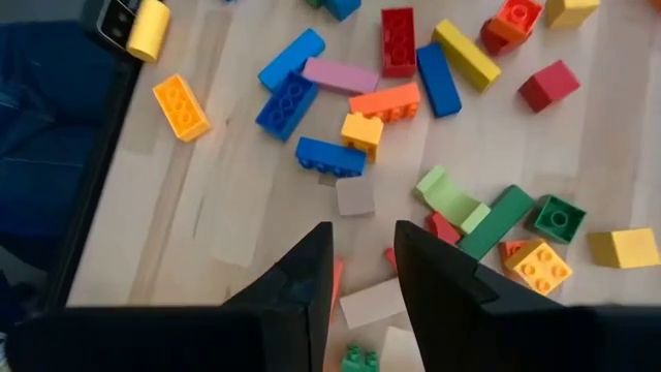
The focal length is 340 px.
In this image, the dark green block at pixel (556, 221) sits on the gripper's right.
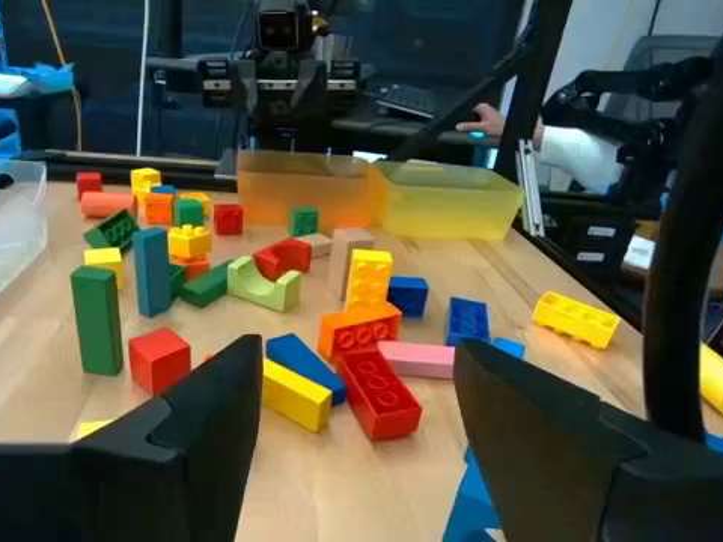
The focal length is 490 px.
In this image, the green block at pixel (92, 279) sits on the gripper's left.
